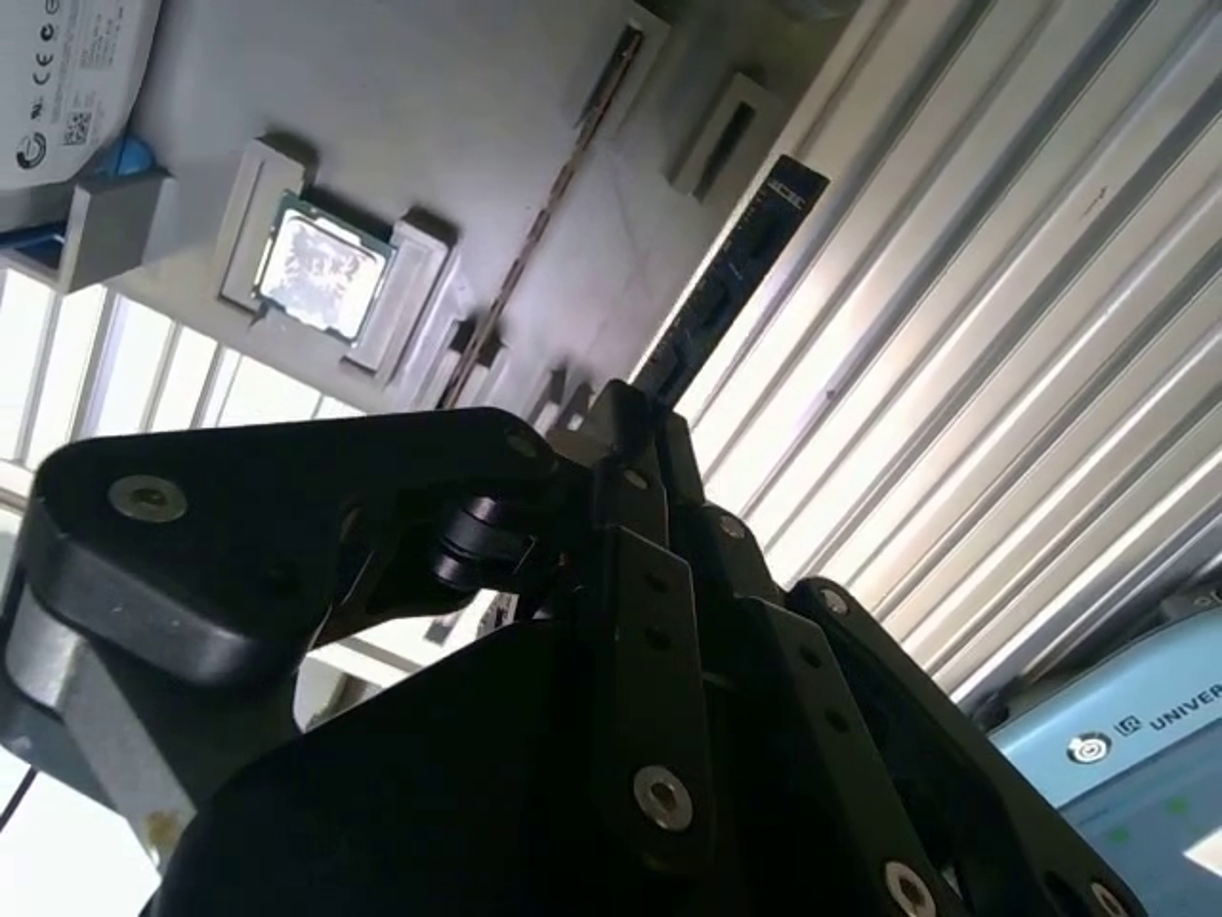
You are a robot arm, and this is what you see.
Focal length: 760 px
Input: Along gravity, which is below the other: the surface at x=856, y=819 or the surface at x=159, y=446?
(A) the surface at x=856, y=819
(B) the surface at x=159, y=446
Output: B
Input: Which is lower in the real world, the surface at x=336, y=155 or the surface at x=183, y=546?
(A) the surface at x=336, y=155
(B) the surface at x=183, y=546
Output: A
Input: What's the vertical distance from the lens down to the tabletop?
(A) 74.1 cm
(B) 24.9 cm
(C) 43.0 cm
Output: B
